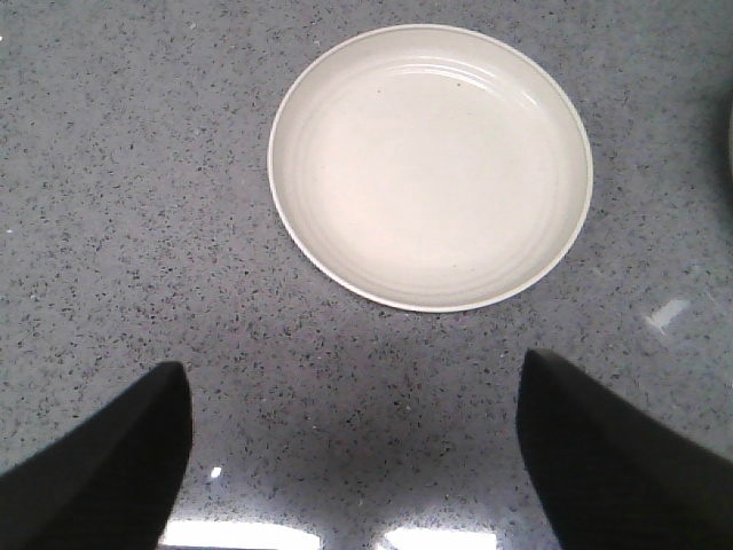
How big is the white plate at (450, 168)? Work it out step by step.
Actual span ≈ 19.3 cm
Edge pixels: (268, 168), (591, 168)
Apparent span = 591 - 268 = 323 px
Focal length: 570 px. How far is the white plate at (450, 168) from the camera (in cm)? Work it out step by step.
Distance from the camera = focal length · actual span / apparent span = 570 · 19.3 / 323 = 34.1 cm
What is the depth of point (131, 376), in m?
0.324
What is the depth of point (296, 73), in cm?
39.8
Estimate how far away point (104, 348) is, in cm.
33.0
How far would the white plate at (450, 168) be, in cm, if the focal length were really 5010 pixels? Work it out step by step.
Distance from the camera = focal length · actual span / apparent span = 5010 · 19.3 / 323 = 299.4 cm
